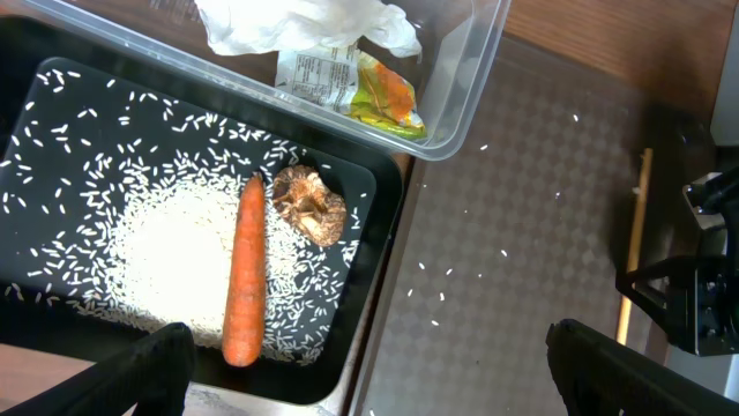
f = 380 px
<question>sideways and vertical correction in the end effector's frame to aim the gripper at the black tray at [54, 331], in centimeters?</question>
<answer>21.2 cm to the left, 11.0 cm down.</answer>
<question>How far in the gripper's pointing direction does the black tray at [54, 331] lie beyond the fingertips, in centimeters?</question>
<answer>11.5 cm.</answer>
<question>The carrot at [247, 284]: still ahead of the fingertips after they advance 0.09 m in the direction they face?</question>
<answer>Yes.</answer>
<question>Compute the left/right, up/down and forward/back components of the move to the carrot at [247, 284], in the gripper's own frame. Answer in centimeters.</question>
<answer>8.7 cm to the left, 9.1 cm down, 14.1 cm forward.</answer>
